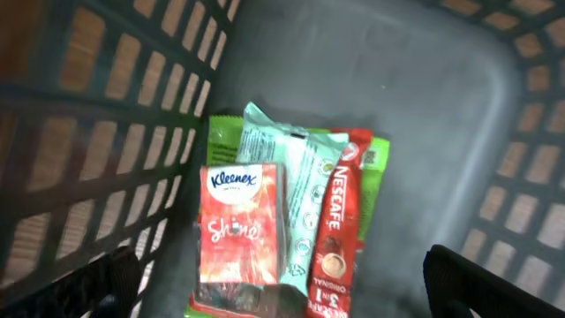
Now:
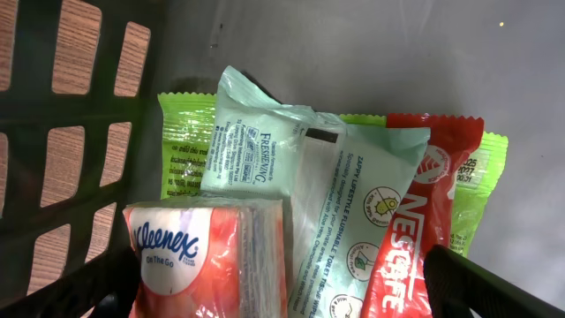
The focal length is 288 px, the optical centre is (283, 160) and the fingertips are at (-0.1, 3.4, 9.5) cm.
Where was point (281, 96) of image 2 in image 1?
[275, 119]
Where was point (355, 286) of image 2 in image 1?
[314, 207]
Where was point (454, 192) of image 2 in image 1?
[362, 166]
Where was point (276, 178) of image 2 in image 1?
[275, 158]
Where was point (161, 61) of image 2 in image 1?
[212, 99]
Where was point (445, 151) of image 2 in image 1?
[356, 145]
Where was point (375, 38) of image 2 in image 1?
[324, 90]
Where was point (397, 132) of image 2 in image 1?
[332, 135]
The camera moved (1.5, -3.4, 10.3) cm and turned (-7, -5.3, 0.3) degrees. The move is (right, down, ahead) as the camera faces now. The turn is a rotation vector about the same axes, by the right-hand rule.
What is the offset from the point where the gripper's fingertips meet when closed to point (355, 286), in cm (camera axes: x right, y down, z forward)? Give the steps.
Same point in image 1: (314, 207)
Lens distortion: small
Without the rotation = (314, 207) rotated by (7, 5.3, -0.3) degrees = (341, 172)
Parallax in y = 172 - 286 = -114 px
Pixels from centre = 172 - 160 = 12 px
Depth = (focal length * move down - pixels from centre * move ahead) / parallax = (288 * (-3.4) - 12 * 10.3) / (-114) = (-979.2 - 123.6) / (-114) = -1102.8 / (-114) = 9.7 cm
Right of the camera = (x - centre x) * depth / focal length = (355 - 283) * 9.7 / 288 = 2.4 cm
Down from the camera = (y - centre y) * depth / focal length = (286 - 160) * 9.7 / 288 = 4.2 cm
Offset = (right, down, depth) - fingertips = (2.4, 4.2, 9.7) - (-0.1, 3.4, 9.5) = (2.5, 0.8, 0.2) cm
Is that point where the fingertips would close? maybe
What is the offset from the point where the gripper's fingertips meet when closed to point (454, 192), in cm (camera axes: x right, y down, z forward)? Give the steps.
Same point in image 1: (362, 166)
Lens distortion: small
Without the rotation = (362, 166) rotated by (7, 5.3, -0.3) degrees = (392, 130)
Parallax in x = 392 - 454 = -62 px
Pixels from centre = 392 - 283 = 109 px
Depth = (focal length * move right - pixels from centre * move ahead) / parallax = (288 * 1.5 - 109 * 10.3) / (-62) = (432 - 1122.7) / (-62) = -690.7 / (-62) = 11.1 cm
Right of the camera = (x - centre x) * depth / focal length = (454 - 283) * 11.1 / 288 = 6.6 cm
Down from the camera = (y - centre y) * depth / focal length = (192 - 160) * 11.1 / 288 = 1.2 cm
Offset = (right, down, depth) - fingertips = (6.6, 1.2, 11.1) - (-0.1, 3.4, 9.5) = (6.7, -2.2, 1.6) cm
Is that point where the fingertips would close? no
